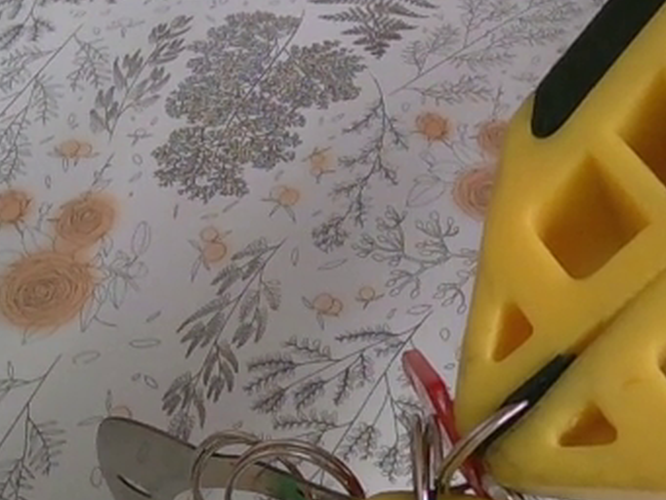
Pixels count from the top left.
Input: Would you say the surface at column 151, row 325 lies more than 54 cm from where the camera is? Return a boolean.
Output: False
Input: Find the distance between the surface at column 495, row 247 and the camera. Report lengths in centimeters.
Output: Approximately 8.4 cm
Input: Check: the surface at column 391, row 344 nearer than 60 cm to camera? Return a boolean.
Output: True
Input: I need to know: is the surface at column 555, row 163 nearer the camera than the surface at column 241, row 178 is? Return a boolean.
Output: True
